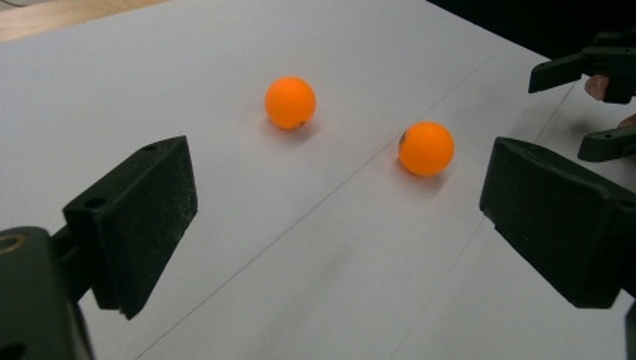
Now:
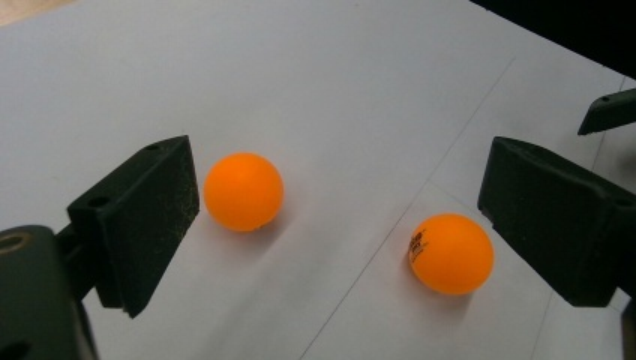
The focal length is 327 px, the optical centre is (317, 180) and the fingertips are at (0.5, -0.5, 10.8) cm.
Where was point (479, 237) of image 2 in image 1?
[445, 136]
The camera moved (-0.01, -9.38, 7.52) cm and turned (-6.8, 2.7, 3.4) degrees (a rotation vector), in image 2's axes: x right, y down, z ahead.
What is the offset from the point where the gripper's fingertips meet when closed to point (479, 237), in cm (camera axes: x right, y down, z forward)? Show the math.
Match in image 1: (445, 136)
Lens distortion: small
Corrected for the turn = (445, 136) rotated by (6.8, -2.7, -3.4) degrees = (426, 90)
Parallax in y = 90 - 237 = -147 px
Pixels from centre = 90 - 180 = -90 px
Depth = (focal length * move down - pixels from centre * move ahead) / parallax = (327 * (-9.38) - (-90) * 7.52) / (-147) = (-3067.26 - (-676.8)) / (-147) = -2390.46 / (-147) = 16.3 cm
Right of the camera = (x - centre x) * depth / focal length = (479 - 317) * 16.3 / 327 = 8.1 cm
Down from the camera = (y - centre y) * depth / focal length = (237 - 180) * 16.3 / 327 = 2.8 cm
Offset = (right, down, depth) - fingertips = (8.1, 2.8, 16.3) - (0.5, -0.5, 10.8) = (7.6, 3.3, 5.5) cm
Between the fingers? no
